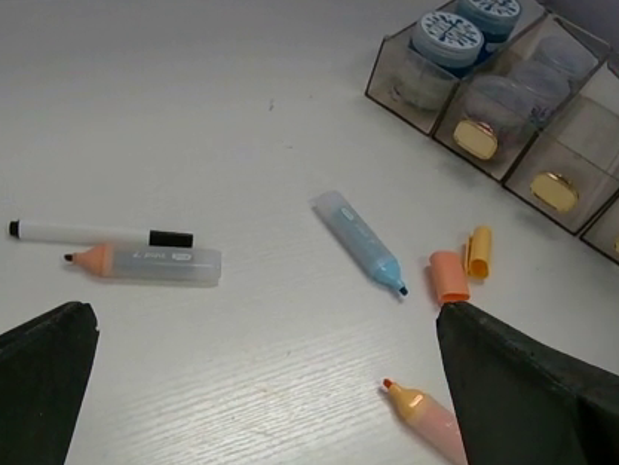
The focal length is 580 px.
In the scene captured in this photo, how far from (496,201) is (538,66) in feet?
0.501

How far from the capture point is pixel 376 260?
0.425m

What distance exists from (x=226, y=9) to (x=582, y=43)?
14.76 inches

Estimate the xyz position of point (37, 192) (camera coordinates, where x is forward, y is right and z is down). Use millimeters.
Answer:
(407, -194, -29)

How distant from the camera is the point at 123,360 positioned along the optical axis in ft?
1.128

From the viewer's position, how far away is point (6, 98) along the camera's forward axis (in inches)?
18.04

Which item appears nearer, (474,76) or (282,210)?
(282,210)

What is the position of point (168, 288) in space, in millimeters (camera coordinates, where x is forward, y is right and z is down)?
(383, -94, 38)

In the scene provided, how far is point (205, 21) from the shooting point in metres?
0.592

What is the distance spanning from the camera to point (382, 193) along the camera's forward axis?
1.599ft

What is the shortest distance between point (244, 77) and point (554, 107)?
285mm

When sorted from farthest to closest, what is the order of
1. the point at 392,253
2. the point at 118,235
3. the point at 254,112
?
1. the point at 254,112
2. the point at 392,253
3. the point at 118,235

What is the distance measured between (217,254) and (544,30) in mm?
466

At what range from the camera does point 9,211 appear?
1.283ft

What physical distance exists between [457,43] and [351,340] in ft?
0.978

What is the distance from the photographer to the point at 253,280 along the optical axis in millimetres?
403

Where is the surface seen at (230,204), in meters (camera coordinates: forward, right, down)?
(0.442, -0.060, -0.021)

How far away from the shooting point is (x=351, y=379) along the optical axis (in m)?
0.372

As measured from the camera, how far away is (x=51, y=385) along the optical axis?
121 millimetres

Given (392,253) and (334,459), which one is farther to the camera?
(392,253)

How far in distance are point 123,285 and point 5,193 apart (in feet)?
0.375

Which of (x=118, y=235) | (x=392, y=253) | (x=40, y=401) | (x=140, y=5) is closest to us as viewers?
(x=40, y=401)

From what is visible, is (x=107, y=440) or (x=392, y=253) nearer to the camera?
(x=107, y=440)
